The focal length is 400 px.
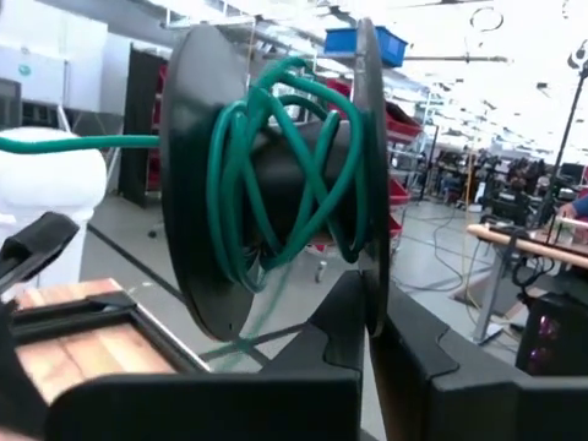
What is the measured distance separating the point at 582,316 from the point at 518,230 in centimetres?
52.9

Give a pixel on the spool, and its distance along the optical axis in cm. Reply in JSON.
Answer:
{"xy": [284, 184], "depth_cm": 10.5}

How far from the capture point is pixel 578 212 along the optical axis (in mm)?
2181

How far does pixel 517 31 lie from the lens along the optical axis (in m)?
4.283

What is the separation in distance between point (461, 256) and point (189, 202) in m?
4.708

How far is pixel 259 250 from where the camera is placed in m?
0.113

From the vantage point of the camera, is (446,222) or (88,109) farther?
(446,222)

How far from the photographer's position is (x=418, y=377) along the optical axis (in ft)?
0.201

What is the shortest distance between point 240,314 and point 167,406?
0.081 m

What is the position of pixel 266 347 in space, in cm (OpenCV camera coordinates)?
(-14.1, 67.1, 211.0)

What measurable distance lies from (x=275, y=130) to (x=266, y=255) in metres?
0.035

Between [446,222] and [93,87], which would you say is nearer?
[93,87]

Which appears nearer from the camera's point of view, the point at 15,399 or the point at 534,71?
the point at 15,399

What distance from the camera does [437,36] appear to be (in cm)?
480.7

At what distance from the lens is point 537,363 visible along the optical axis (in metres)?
2.038

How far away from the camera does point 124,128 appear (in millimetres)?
4574

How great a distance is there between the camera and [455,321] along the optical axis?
2.758 metres

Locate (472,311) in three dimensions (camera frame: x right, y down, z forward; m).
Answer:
(1.394, 0.714, 2.971)
